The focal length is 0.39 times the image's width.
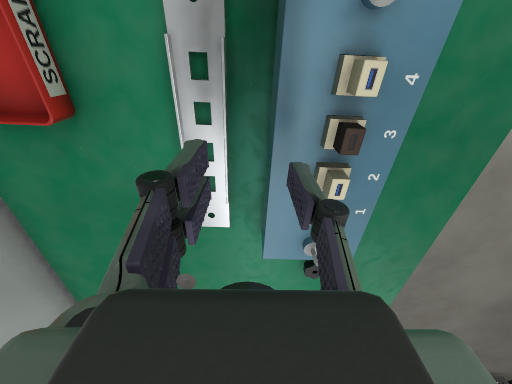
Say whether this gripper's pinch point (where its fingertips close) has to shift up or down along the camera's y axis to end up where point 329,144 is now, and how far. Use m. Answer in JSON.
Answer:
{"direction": "up", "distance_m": 0.037}

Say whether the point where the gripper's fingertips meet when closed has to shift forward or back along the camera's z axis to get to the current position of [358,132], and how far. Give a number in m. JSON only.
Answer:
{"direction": "forward", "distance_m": 0.030}

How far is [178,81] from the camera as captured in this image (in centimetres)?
21.3

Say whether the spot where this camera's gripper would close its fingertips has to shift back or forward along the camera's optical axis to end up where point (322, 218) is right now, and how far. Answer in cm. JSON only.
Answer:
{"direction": "back", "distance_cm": 3.5}

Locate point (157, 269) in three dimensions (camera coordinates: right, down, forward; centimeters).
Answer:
(-3.1, 2.4, 6.7)

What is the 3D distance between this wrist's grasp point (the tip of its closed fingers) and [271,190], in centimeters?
9.4

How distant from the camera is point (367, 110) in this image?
0.18m

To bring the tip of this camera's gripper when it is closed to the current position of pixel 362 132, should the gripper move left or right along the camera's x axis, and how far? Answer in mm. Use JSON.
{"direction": "right", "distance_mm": 86}

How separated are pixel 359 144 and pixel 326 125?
0.03 metres

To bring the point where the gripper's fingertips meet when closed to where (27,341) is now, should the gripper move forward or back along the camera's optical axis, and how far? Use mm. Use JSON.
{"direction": "back", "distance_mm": 97}

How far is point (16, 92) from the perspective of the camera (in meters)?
0.22

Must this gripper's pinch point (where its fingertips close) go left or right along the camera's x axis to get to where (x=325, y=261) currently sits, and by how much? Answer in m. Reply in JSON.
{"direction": "right", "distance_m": 0.030}

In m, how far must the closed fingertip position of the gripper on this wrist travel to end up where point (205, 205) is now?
0.03

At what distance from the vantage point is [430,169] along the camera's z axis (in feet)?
0.90

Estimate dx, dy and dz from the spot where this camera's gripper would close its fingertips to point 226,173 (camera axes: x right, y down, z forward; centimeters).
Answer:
(-3.1, -1.8, 12.6)

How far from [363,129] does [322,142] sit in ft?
0.12

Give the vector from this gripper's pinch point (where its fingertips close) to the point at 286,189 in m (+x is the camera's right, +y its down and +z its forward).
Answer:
(0.037, 0.002, 0.091)

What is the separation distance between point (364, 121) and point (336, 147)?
3.1 centimetres

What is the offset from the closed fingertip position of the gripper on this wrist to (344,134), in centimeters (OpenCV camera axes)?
(7.3, -4.0, 3.2)

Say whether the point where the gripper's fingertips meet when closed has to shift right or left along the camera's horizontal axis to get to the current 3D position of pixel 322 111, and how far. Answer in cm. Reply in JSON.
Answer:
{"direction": "right", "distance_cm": 6.1}
